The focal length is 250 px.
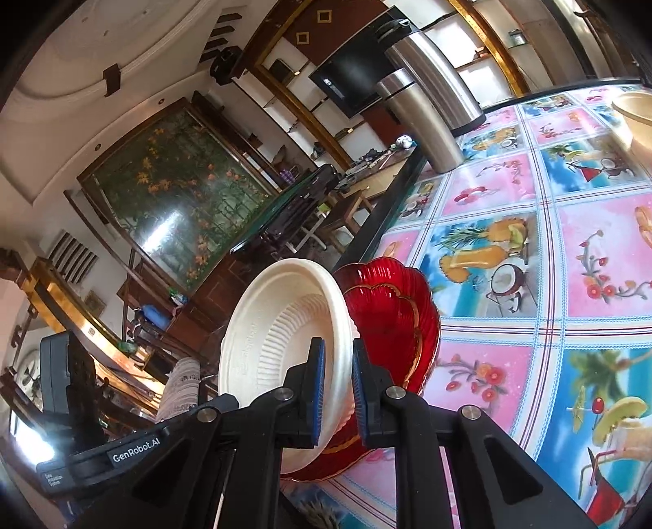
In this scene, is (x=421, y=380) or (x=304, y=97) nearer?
(x=421, y=380)

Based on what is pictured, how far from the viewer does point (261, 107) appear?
2.54m

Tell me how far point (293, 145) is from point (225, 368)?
3.52 m

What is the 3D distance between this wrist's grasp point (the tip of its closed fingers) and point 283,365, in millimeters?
86

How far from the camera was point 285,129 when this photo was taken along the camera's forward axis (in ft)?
9.00

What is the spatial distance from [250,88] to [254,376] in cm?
352.2

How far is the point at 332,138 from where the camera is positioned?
2729mm

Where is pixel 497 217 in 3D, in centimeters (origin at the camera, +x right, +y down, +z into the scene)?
(17.2, -6.6, 21.4)

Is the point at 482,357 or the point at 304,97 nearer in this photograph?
the point at 482,357

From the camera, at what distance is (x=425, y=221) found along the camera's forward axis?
0.30m

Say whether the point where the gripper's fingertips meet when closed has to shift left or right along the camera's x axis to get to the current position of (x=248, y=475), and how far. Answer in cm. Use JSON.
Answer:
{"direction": "left", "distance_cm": 2.1}

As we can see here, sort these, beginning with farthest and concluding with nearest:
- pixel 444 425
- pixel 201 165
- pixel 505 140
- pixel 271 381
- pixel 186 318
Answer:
pixel 201 165
pixel 186 318
pixel 505 140
pixel 271 381
pixel 444 425

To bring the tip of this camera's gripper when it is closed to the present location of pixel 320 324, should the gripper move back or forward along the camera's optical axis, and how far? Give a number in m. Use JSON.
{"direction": "forward", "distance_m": 0.050}

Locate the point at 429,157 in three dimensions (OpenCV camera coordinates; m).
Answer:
(0.164, -0.207, 0.364)

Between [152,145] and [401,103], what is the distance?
11.063 feet

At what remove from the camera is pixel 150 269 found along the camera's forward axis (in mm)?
2318

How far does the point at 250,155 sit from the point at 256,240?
7.351 feet

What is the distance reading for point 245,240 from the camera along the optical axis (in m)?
1.94

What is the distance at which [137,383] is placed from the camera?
185.6 cm

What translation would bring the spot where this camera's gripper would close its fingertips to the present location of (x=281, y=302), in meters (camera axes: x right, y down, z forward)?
(-0.042, -0.019, 0.068)

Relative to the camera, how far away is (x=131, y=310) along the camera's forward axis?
228.7 cm

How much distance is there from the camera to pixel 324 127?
265.0 cm

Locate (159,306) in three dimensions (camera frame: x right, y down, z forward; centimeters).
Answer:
(-192.2, 28.9, 230.2)

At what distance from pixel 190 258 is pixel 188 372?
1.81m

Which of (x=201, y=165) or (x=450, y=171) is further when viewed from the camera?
(x=201, y=165)

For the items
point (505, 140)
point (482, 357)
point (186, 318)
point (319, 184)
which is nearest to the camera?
point (482, 357)

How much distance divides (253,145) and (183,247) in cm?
182.7
